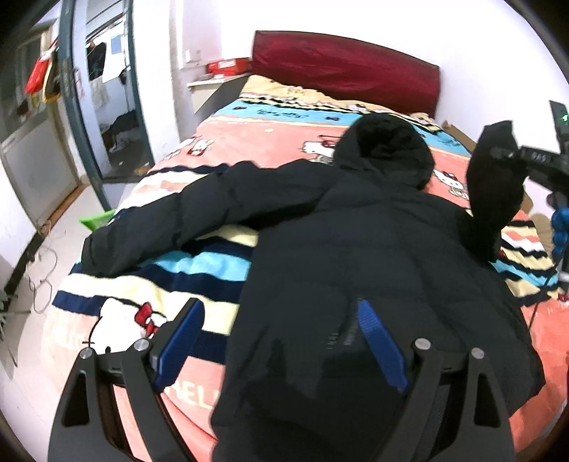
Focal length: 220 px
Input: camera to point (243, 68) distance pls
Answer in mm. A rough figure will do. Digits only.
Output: 1186
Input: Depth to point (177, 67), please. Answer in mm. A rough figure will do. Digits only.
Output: 855
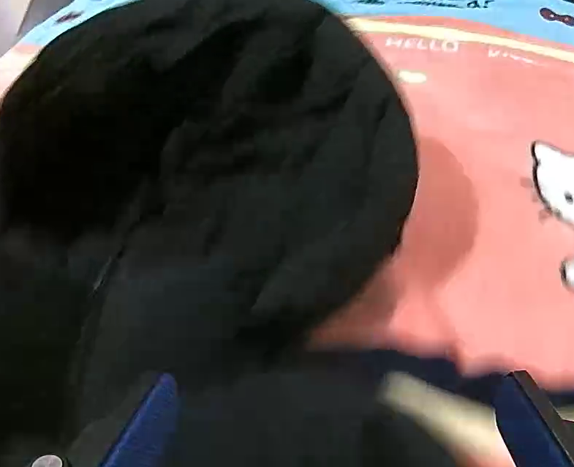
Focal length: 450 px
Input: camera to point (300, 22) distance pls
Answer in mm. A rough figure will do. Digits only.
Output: 269
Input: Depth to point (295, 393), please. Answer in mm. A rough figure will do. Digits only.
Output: 224
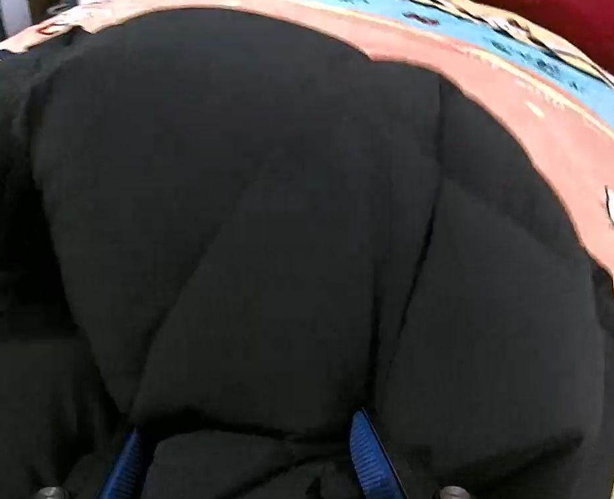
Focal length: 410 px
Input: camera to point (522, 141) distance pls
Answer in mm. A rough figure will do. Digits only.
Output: 489
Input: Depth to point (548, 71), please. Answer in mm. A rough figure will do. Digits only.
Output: 771
